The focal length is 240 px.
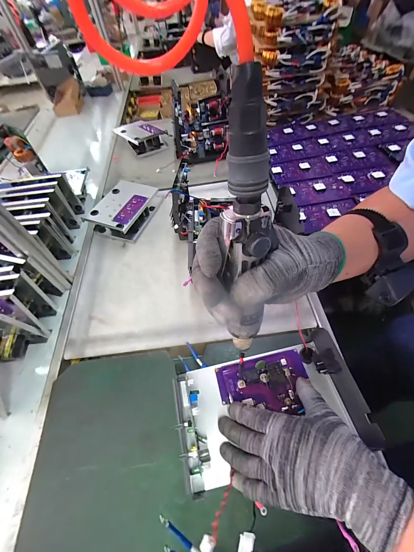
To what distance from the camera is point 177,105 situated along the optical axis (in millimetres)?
905

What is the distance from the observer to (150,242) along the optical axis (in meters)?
0.772

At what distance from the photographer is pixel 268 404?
13.81 inches

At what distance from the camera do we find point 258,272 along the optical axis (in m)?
0.193

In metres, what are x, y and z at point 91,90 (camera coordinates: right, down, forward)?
(-0.667, -1.073, 1.406)

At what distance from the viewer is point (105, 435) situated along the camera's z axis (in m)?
0.474

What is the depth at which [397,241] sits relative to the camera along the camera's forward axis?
27.3cm

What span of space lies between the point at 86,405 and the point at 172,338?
8.59 inches

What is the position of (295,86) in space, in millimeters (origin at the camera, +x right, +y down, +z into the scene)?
(347, -746, 957)

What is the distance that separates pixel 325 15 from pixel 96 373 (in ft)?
4.301

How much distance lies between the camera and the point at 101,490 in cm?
42.3

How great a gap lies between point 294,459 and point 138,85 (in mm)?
1918

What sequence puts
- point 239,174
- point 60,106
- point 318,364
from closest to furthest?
point 239,174
point 318,364
point 60,106

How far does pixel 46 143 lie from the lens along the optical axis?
5.143 feet

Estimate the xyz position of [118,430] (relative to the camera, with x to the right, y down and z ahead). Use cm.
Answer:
(-17.3, 30.4, 47.8)

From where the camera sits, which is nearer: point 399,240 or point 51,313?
point 399,240

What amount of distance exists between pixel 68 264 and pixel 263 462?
70.5 cm

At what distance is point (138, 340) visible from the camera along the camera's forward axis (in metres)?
0.583

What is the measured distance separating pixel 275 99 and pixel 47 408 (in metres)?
1.262

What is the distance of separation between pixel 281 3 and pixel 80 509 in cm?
148.7

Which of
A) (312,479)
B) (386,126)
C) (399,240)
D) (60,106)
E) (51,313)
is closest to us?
(312,479)
